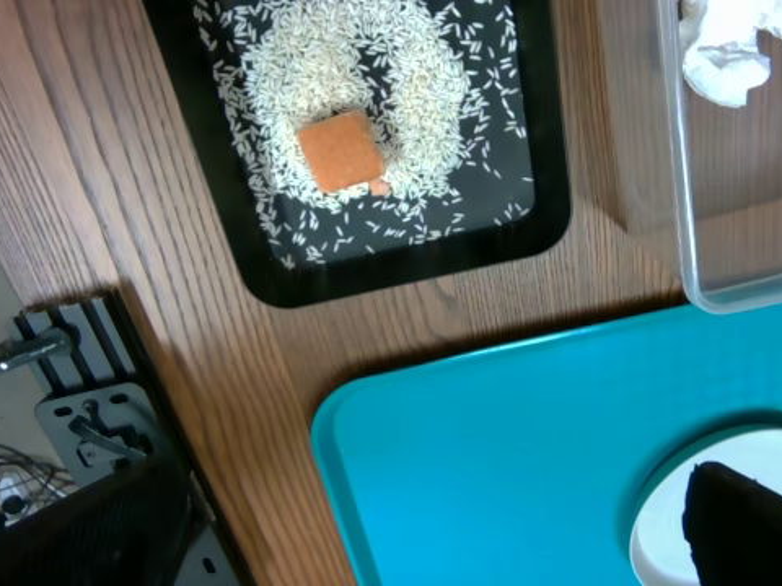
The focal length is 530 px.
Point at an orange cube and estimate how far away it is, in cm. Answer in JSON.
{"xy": [339, 147], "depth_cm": 28.1}
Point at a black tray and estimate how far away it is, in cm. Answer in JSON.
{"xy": [310, 284], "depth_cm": 32.5}
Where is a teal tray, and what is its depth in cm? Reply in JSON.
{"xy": [491, 448], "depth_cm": 39.3}
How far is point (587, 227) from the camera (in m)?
0.340
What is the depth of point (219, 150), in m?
0.293
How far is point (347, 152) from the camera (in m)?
0.282
